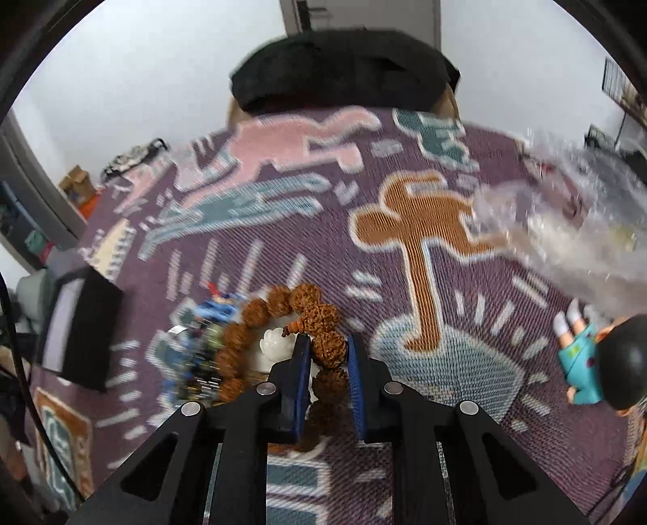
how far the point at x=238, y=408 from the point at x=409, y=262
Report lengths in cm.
15.8 cm.
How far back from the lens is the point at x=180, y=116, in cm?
119.1 cm.
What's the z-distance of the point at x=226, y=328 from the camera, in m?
0.140 m.
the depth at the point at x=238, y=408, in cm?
6.8 cm.
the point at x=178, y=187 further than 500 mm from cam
No.
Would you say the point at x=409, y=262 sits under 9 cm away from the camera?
No.
